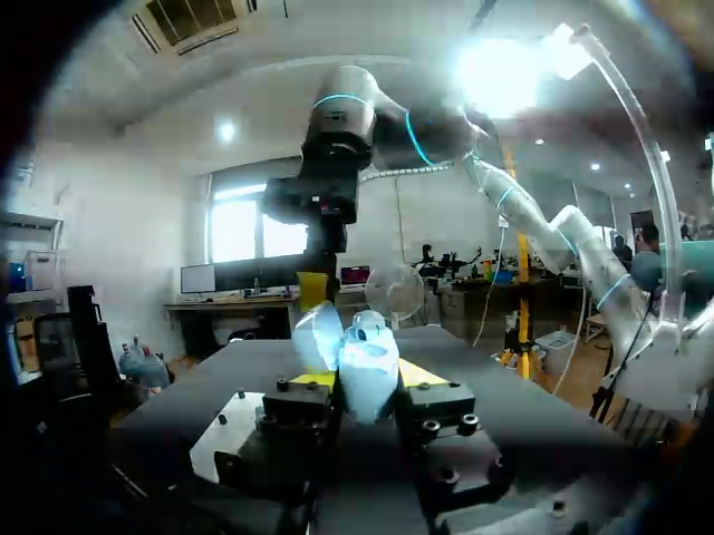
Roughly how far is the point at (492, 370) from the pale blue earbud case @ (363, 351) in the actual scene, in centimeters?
About 38.2 centimeters.
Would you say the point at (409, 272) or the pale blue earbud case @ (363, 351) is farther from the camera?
I'd go with the point at (409, 272).
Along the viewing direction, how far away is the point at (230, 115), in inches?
The point at (230, 115) sits about 66.0 inches away.
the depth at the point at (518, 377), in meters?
It's about 0.316 meters away.
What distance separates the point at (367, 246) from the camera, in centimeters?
The camera is 279.7 centimeters from the point at (367, 246).
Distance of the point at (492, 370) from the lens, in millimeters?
The camera is 364 millimeters from the point at (492, 370).
